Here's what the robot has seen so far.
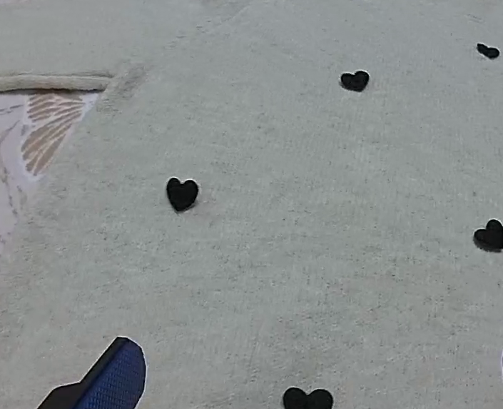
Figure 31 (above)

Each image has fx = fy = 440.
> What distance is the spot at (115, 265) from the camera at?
approximately 21.6cm
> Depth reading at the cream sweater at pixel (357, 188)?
approximately 23.0cm
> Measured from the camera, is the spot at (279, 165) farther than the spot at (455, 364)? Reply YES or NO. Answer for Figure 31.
YES
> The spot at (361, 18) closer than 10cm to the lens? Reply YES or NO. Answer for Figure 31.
NO
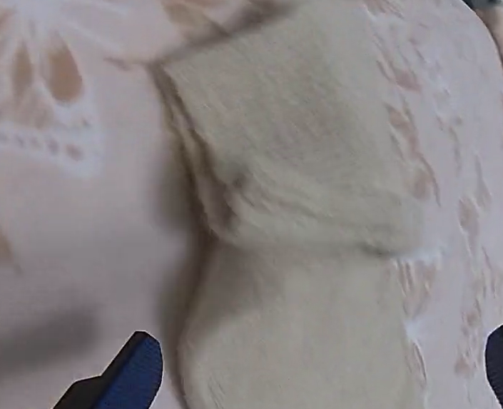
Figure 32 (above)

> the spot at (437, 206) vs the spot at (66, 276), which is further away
the spot at (437, 206)
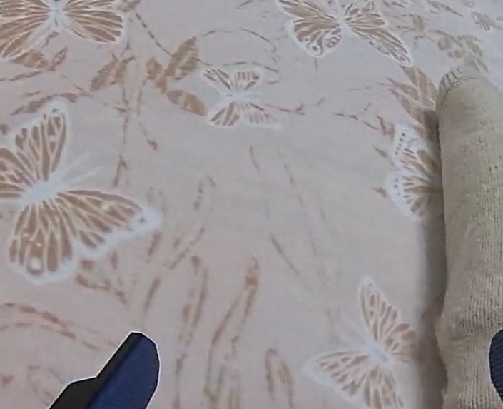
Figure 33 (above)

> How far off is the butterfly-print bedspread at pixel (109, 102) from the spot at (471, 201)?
approximately 23.7cm
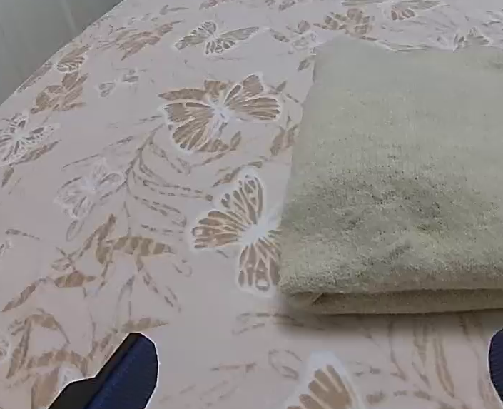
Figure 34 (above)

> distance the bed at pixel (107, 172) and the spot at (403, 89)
approximately 27.2cm
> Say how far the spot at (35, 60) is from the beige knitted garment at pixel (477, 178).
approximately 152.1cm
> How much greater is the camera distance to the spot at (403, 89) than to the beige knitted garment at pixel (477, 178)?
approximately 7.5cm
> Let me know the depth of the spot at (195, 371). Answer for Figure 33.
approximately 18.9cm
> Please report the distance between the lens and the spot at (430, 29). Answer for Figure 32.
approximately 37.0cm
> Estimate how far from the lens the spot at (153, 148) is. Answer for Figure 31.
approximately 25.8cm
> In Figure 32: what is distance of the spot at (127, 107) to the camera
approximately 14.8cm
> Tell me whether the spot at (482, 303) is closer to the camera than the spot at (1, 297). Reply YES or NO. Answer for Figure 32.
NO
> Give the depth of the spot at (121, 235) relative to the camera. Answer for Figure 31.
approximately 22.5cm
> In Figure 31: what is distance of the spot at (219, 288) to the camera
approximately 20.1cm
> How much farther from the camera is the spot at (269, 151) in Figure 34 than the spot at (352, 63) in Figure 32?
11.8cm
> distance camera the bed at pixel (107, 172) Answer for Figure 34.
approximately 40.1cm
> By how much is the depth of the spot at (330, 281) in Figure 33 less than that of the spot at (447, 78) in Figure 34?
6.1cm
